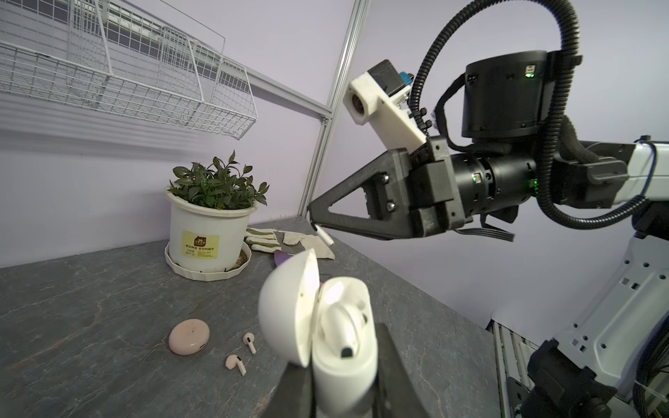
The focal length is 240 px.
Which is smaller in the real world: the white charging case at pixel x=317, y=324 or the lid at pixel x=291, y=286?
Options: the lid | the white charging case
the lid
Given the location of the white charging case at pixel x=317, y=324, what camera-frame translation (left/right, up/down, forward/back) would bring the lid at pixel x=291, y=286 to it?
right 0.8 cm, down 1.1 cm and back 0.1 cm
